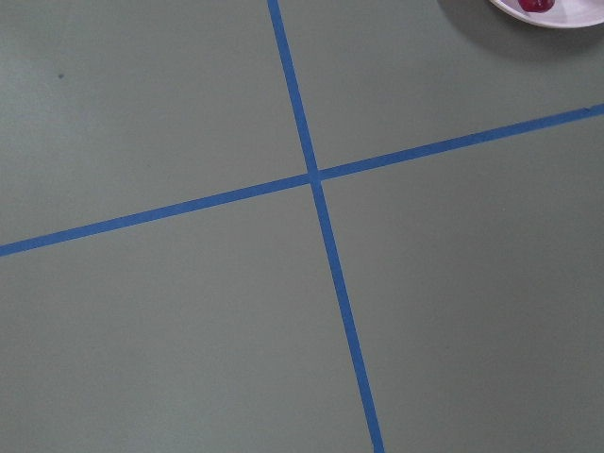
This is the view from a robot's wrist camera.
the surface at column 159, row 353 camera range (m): 0.415
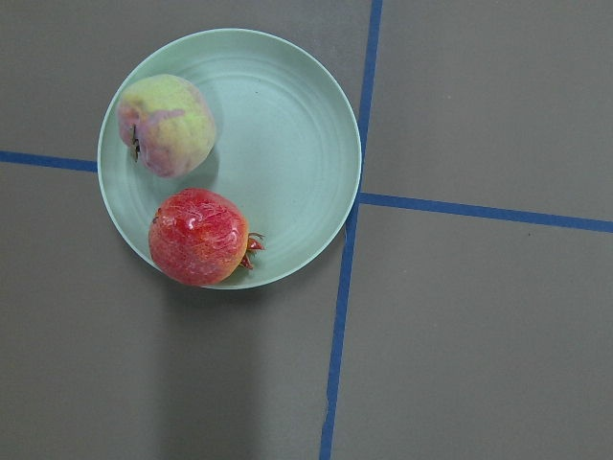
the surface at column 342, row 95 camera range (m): 0.392
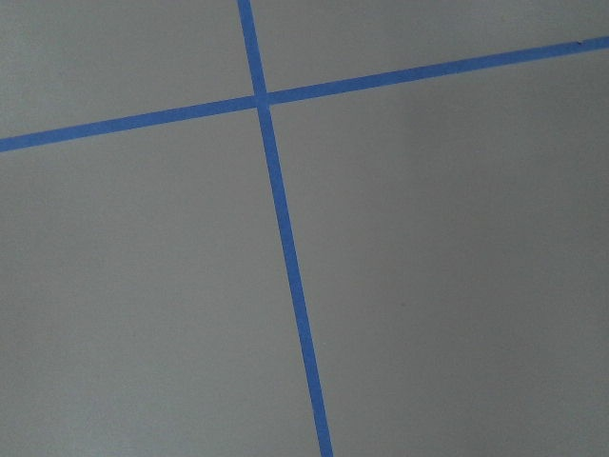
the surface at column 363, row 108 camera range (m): 0.359
